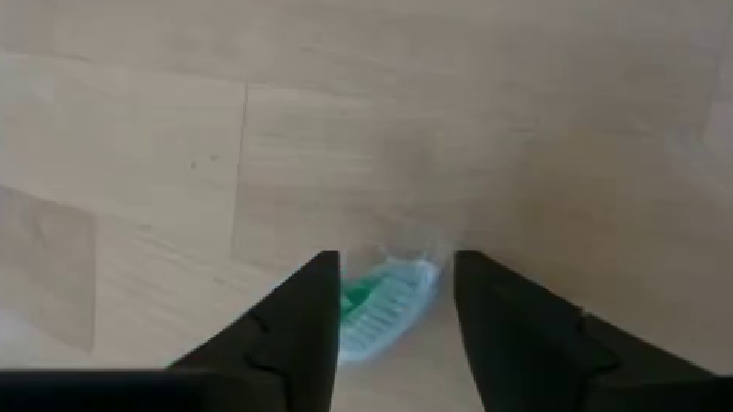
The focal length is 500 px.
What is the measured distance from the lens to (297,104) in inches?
4.34

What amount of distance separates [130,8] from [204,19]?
2.3 centimetres

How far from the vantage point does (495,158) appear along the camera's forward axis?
0.321ft

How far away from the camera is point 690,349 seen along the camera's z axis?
0.092 meters

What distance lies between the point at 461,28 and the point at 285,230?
59 millimetres

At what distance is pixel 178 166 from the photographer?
0.410 feet

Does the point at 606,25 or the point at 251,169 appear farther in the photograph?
the point at 251,169

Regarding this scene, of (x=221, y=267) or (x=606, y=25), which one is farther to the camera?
(x=221, y=267)

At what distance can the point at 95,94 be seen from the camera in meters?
0.130

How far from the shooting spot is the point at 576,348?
0.065 metres

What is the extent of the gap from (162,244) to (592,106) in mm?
108

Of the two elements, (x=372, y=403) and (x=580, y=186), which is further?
(x=372, y=403)

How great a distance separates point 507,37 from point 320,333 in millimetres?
63

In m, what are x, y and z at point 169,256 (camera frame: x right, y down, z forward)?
(-0.053, 0.013, 0.131)

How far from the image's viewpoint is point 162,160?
12.6 cm

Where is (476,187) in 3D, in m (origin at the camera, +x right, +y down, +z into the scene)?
(0.022, -0.004, 0.100)

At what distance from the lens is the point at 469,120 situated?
3.86 inches

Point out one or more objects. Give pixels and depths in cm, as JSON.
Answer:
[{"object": "green wrapped toothbrush", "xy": [383, 302], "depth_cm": 11.0}]
